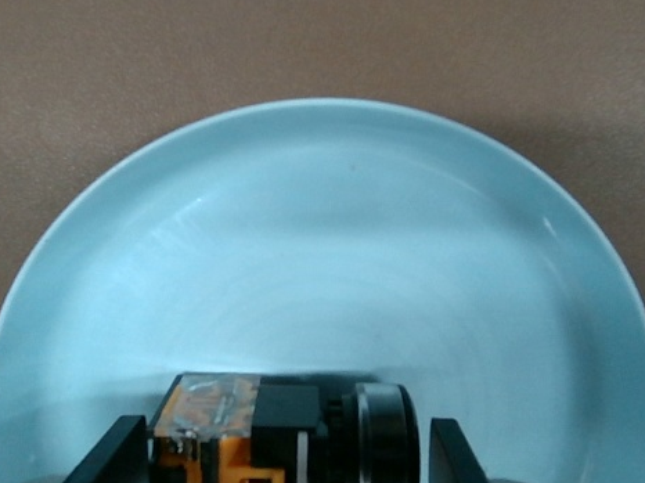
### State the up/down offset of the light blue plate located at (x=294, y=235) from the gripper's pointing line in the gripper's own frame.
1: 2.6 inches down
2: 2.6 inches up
2

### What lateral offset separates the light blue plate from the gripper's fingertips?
0.1 inches to the right.

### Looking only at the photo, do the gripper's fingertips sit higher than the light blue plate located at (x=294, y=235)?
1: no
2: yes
1

